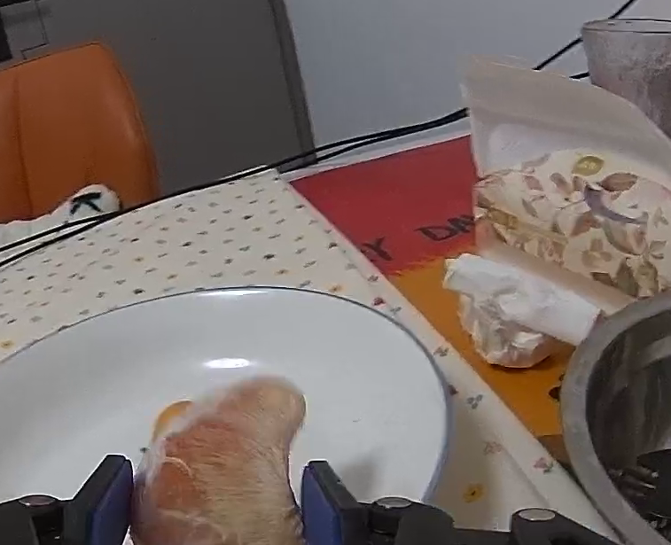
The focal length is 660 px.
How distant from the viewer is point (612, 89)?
363 mm

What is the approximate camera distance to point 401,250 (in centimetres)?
42.4

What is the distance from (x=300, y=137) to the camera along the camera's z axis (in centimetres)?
191.9

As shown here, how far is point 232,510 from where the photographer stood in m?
0.12

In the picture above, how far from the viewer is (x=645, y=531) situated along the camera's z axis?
0.454ft

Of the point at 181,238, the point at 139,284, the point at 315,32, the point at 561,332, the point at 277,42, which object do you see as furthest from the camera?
the point at 277,42

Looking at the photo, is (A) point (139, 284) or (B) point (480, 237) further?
(A) point (139, 284)

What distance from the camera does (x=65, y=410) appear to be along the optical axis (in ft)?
0.90

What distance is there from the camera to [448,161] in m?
0.57

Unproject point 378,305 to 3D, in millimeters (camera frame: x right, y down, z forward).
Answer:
(23, 17, 351)

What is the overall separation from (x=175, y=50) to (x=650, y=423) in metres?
1.71

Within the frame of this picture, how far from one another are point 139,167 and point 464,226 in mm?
516

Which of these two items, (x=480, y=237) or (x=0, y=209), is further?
(x=0, y=209)

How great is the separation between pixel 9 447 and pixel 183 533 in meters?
0.18

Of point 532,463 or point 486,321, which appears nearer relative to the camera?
point 532,463

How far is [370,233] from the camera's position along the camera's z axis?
17.97 inches

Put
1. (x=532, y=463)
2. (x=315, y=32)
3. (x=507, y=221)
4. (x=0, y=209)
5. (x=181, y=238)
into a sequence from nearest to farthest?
1. (x=532, y=463)
2. (x=507, y=221)
3. (x=181, y=238)
4. (x=0, y=209)
5. (x=315, y=32)

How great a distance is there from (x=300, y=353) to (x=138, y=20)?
1.60 metres

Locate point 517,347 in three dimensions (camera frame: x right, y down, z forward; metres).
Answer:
(0.079, 0.031, 0.279)

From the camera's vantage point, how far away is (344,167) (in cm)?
59.6

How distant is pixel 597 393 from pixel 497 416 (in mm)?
58

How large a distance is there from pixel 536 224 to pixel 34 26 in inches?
62.85

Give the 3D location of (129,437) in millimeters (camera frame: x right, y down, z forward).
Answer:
(-87, 71, 269)
